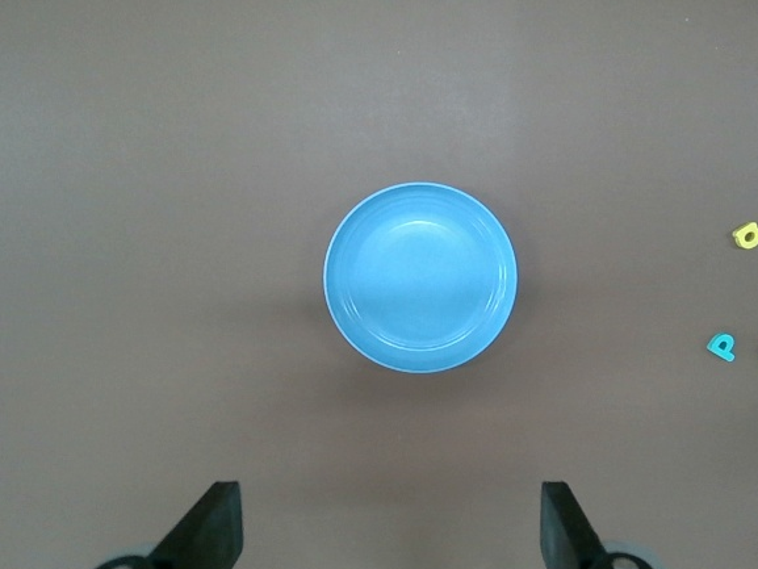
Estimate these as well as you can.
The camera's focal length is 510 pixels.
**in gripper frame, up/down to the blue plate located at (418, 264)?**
6.6 centimetres up

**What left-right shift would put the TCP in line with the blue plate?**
0.3 centimetres to the right

